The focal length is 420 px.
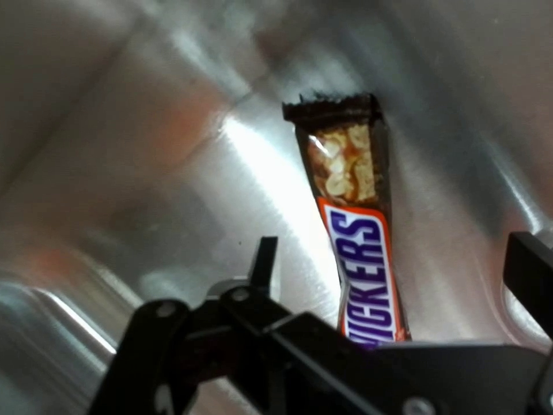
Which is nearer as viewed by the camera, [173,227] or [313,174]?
[313,174]

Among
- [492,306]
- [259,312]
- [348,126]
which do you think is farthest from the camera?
[492,306]

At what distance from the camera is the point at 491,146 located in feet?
0.508

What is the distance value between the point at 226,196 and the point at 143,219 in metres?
0.039

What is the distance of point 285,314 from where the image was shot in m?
0.105

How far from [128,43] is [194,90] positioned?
2.8 centimetres

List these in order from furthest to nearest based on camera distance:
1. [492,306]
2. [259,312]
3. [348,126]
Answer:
[492,306], [348,126], [259,312]

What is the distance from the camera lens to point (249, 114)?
0.172 meters

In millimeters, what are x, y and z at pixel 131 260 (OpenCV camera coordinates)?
(-66, 24, 198)

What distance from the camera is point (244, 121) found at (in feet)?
0.571

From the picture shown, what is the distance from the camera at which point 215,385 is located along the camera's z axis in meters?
0.211

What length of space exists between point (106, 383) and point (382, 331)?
0.109m

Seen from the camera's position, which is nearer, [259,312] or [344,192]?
[259,312]

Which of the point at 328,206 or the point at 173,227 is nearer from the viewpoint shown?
the point at 328,206

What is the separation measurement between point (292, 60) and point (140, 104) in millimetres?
63

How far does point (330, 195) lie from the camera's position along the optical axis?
15.0 centimetres

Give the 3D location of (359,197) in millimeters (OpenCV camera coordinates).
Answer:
(29, -3, 147)

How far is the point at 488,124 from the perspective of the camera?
0.152m

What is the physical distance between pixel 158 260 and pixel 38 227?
0.049 metres

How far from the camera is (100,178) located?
0.601 ft

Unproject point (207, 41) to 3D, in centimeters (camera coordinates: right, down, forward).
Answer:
(-2.6, -6.3, 16.3)

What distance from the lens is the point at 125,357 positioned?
3.75 inches

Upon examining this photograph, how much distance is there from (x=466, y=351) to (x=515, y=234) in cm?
7.5
